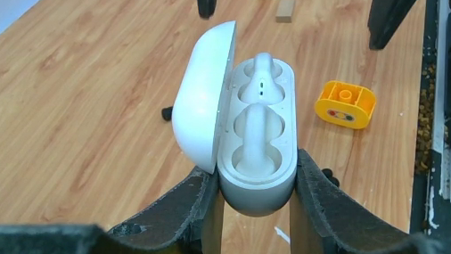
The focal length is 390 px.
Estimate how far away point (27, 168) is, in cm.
46.7
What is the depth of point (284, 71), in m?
0.138
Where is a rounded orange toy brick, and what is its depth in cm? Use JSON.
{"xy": [345, 104], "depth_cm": 41.9}
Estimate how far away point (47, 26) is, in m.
0.677
